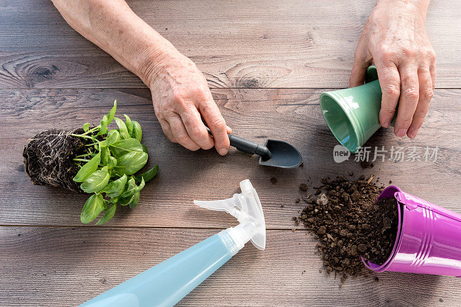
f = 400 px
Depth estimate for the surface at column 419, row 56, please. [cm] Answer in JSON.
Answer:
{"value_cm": 55.1}
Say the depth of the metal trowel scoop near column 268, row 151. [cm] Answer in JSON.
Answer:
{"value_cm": 60.5}
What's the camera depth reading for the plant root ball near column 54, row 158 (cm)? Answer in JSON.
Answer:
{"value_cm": 53.8}
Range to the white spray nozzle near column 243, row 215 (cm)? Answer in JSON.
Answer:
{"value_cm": 57.8}
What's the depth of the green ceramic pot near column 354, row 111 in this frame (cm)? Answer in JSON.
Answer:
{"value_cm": 54.3}
